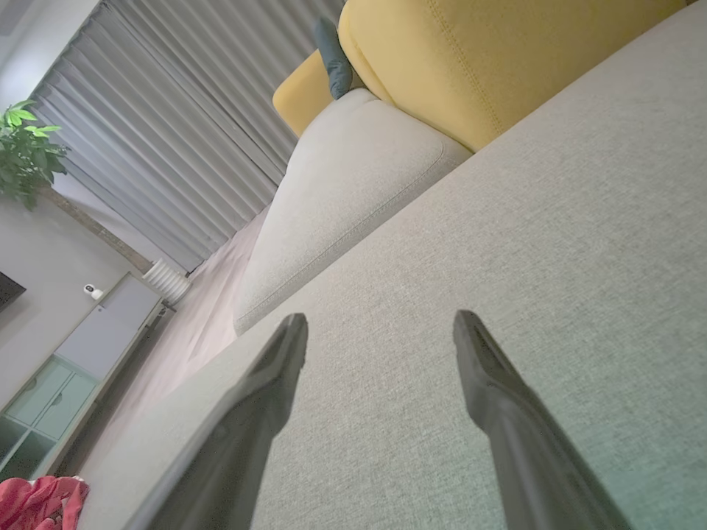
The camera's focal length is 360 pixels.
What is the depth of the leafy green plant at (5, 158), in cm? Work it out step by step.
True size ≈ 66.4 cm
Opposite edges: (3, 194), (9, 107)
Size in the image = √((9 − 3)² + (194 − 107)²) = 87 px
Depth = focal length × true size / size in the image = 360 × 66.4 / 87 = 274.8 cm
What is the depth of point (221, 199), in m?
3.772
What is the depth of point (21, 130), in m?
2.658
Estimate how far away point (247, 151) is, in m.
3.557
